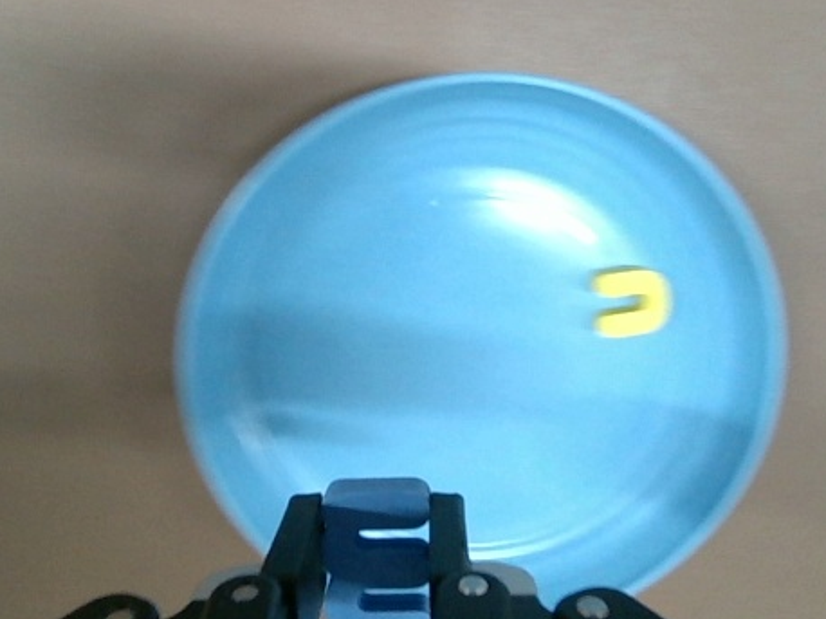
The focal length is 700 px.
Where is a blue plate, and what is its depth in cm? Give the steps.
Position in the image: (487, 289)
Opposite edges: (189, 274), (783, 384)
Apparent size = sqrt((783 - 189)^2 + (384 - 274)^2) = 604 px
Physical size ≈ 19.7 cm
Distance = focal length * physical size / apparent size = 700 * 19.7 / 604 = 22.8 cm
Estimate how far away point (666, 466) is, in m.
0.25
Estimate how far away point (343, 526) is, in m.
0.14
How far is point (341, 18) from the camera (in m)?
0.23
